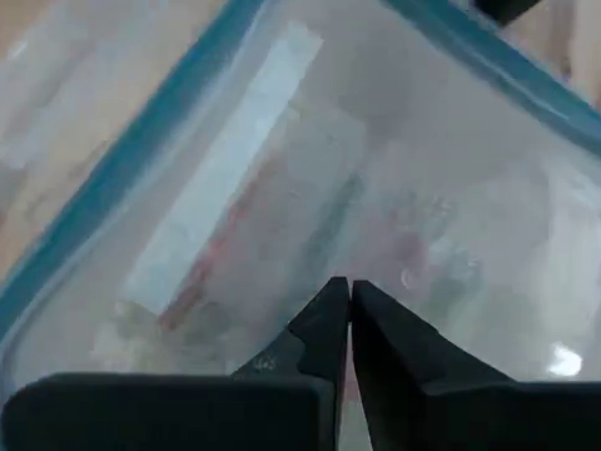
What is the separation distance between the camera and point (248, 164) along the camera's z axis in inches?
8.06

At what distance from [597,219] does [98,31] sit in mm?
309

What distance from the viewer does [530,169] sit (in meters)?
0.251

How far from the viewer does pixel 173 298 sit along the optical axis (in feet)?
0.589

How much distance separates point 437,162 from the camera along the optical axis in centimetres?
23.3

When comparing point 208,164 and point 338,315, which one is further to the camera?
point 208,164

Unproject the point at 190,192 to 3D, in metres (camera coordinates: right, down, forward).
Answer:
(-0.052, -0.016, 0.195)

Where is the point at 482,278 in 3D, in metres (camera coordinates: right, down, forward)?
(0.103, 0.030, 0.225)

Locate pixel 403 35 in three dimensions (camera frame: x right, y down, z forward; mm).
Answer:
(62, -115, 243)

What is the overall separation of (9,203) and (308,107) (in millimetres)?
145

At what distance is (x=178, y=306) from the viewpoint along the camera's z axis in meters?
0.179

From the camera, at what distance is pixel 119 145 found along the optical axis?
18.4 centimetres

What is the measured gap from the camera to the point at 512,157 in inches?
9.81

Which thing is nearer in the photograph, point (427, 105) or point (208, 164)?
point (208, 164)

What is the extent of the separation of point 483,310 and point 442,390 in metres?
0.187

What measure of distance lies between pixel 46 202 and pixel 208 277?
0.073m

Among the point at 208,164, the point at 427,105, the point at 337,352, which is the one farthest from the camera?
the point at 427,105

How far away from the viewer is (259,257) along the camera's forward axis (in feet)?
0.640

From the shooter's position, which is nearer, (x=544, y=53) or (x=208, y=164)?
(x=208, y=164)

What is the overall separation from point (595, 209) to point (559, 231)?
0.119ft

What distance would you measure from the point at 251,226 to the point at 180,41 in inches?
3.76

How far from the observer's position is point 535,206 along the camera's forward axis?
0.809 feet

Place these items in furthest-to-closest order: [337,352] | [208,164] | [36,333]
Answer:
[208,164]
[36,333]
[337,352]
